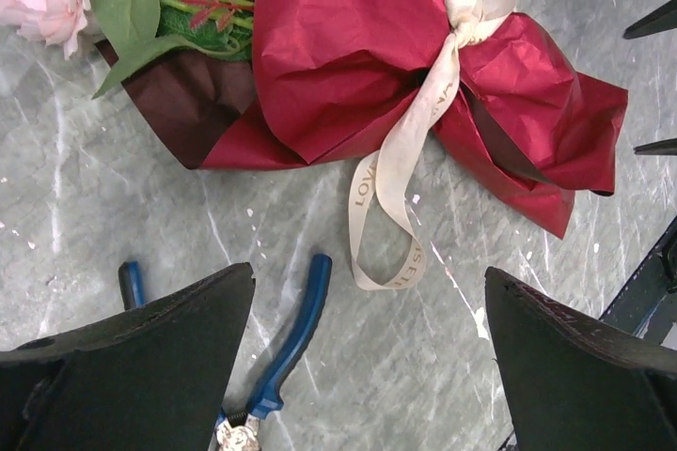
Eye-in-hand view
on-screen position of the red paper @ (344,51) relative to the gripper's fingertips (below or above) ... above
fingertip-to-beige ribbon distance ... 133 millimeters
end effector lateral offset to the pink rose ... left 136 millimeters
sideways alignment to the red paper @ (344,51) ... left 17 millimeters
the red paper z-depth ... 222 millimeters
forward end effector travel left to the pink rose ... 93 millimeters
